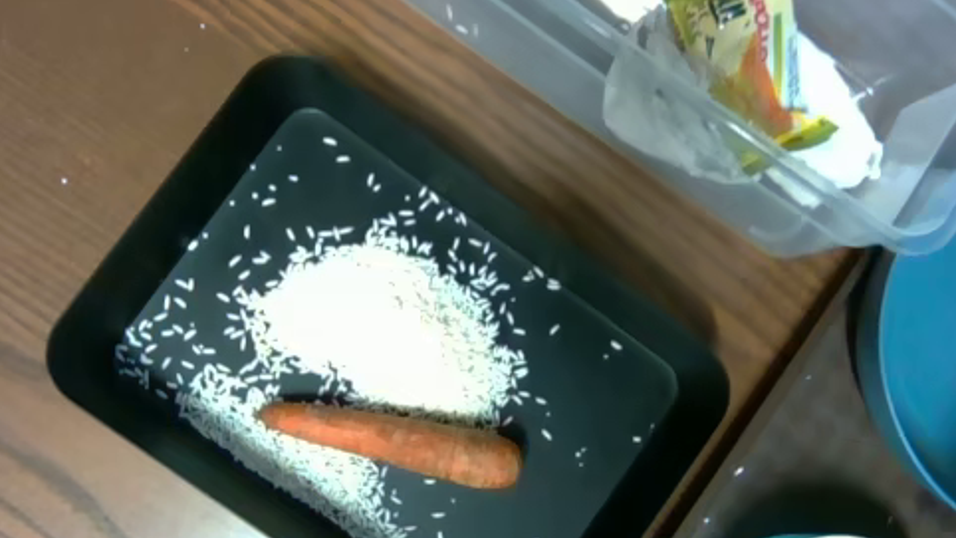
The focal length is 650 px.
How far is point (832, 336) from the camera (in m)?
0.35
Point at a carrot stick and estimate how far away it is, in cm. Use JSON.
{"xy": [469, 457], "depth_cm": 30.6}
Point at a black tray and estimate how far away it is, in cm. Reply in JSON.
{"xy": [588, 497], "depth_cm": 33.6}
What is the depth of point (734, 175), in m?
0.29
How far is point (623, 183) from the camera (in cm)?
34.5
